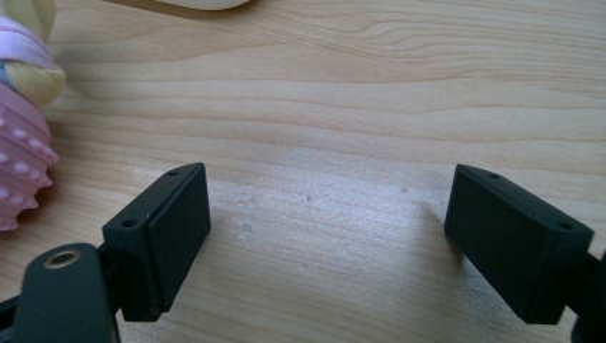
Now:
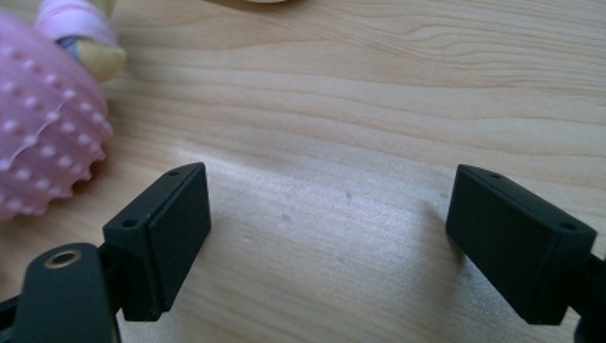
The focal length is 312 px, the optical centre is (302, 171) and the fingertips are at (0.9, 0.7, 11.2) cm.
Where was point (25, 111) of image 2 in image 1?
out of view
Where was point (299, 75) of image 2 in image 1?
[254, 80]
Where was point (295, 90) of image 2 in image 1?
[250, 97]
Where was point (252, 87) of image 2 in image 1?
[207, 97]
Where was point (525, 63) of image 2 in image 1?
[475, 53]
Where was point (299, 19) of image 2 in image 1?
[251, 24]
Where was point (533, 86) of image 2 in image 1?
[485, 75]
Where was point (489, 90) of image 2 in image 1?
[442, 82]
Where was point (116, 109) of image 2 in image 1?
[64, 131]
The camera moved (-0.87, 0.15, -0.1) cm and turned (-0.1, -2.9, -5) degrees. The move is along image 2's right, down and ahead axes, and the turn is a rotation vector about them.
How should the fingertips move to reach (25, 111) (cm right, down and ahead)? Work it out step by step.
Match in image 1: out of view, so can't triangulate
Depth by eye ~ 7.6 cm
Right of the camera = (x - centre x) * depth / focal length = (25 - 302) * 7.6 / 312 = -6.7 cm
Down from the camera = (y - centre y) * depth / focal length = (111 - 171) * 7.6 / 312 = -1.5 cm
Offset = (right, down, depth) - fingertips = (-6.7, -1.5, 7.6) - (0.9, 0.7, 11.2) = (-7.6, -2.2, -3.6) cm
Between the fingers? no
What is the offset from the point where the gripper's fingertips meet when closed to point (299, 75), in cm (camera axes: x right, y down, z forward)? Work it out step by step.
Match in image 1: (254, 80)
Lens distortion: small
Without the rotation = (254, 80) rotated by (0.1, 2.9, 5) degrees = (278, 77)
Shift in x = 278 - 299 = -21 px
Pixels from centre = 278 - 302 = -24 px
Depth = (focal length * move right - pixels from centre * move ahead) / shift = (312 * (-0.87) - (-24) * (-0.1)) / (-21) = (-271.44 - 2.4) / (-21) = -273.84 / (-21) = 13.0 cm
Right of the camera = (x - centre x) * depth / focal length = (299 - 302) * 13.0 / 312 = -0.1 cm
Down from the camera = (y - centre y) * depth / focal length = (75 - 171) * 13.0 / 312 = -4.0 cm
Offset = (right, down, depth) - fingertips = (-0.1, -4.0, 13.0) - (0.9, 0.7, 11.2) = (-1.0, -4.7, 1.8) cm
Between the fingers? no
